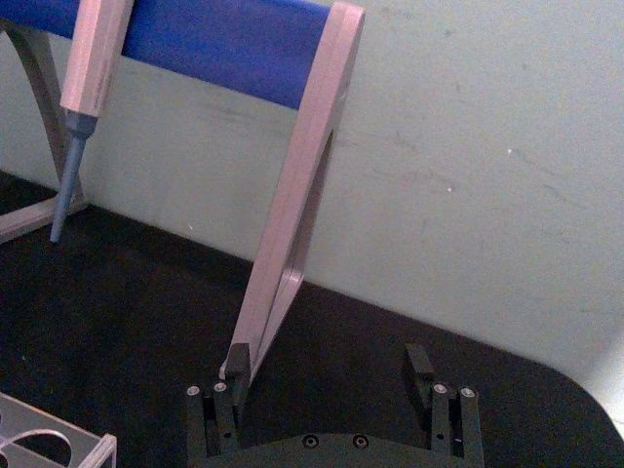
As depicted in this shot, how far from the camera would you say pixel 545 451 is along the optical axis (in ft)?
1.06

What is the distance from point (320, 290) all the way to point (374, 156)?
159 millimetres

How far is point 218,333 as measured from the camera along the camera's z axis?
0.34 meters

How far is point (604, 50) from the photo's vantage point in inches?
12.22

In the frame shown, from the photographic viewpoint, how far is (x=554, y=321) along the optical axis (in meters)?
0.41

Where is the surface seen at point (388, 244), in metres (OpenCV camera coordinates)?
(0.085, 0.011, 0.413)

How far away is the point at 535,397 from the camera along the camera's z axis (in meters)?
0.37

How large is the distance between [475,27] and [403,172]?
13.6 cm

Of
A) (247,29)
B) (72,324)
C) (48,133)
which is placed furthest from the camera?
(48,133)

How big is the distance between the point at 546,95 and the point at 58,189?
554 millimetres

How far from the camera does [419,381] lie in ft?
0.48

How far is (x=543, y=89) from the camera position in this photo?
0.33 m

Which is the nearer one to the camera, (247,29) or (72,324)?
(247,29)

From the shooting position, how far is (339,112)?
28.6 centimetres

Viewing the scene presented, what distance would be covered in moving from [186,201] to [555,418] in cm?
44.0

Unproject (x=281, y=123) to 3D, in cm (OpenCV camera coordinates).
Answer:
(-2.9, -11.3, 39.2)

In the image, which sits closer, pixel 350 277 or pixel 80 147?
pixel 80 147

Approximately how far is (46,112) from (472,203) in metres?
0.43

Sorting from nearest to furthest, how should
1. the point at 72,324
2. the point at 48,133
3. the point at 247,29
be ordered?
the point at 247,29 < the point at 72,324 < the point at 48,133

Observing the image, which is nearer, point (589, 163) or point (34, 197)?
point (589, 163)

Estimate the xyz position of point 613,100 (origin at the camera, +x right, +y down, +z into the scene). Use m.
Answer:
(0.257, -0.113, 0.322)

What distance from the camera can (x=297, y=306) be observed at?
1.322 ft

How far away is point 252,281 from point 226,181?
0.601 ft
